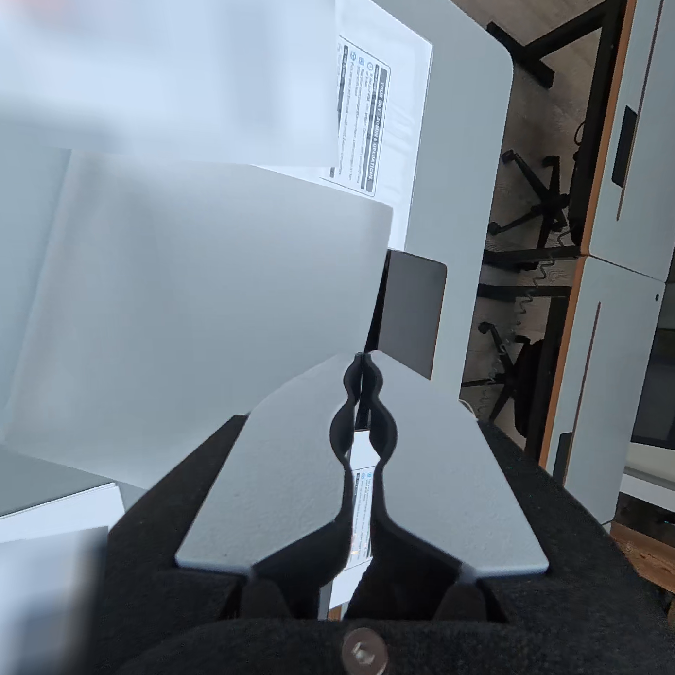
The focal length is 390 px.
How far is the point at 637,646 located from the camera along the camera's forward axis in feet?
0.155

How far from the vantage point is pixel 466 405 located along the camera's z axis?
2281 mm

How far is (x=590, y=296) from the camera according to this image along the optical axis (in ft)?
4.845

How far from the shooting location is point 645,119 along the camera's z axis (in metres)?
1.513

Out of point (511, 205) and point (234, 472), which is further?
point (511, 205)

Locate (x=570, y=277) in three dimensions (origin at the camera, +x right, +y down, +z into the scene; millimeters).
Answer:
(1669, -412, 2748)

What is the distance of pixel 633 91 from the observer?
4.748 feet

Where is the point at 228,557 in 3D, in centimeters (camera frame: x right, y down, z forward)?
(-1.8, 3.7, 6.2)

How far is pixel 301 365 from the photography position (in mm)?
162

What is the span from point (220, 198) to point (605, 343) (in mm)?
1823

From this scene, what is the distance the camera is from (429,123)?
1.534 feet

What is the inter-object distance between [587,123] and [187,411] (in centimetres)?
188.7

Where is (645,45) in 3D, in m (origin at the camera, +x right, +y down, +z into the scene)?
(1.099, -1.025, 1.449)

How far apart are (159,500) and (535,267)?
2636 millimetres

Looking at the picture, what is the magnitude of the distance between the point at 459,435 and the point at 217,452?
0.055 metres

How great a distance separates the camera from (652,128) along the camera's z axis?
1547 millimetres

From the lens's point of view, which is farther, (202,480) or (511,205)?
(511,205)

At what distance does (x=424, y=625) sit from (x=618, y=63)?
193.4cm

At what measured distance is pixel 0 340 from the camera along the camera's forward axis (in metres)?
0.291

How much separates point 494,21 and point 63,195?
2.515 meters
